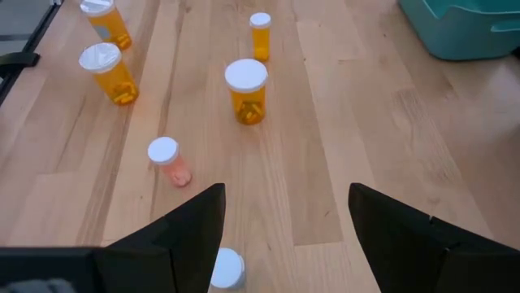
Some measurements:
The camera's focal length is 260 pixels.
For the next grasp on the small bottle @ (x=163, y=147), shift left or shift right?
Left

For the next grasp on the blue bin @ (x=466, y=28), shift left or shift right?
Right

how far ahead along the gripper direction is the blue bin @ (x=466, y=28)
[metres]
0.260 m

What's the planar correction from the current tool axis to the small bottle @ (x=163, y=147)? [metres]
0.099 m left, then 0.028 m down

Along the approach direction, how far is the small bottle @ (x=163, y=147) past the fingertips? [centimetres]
12.6 cm

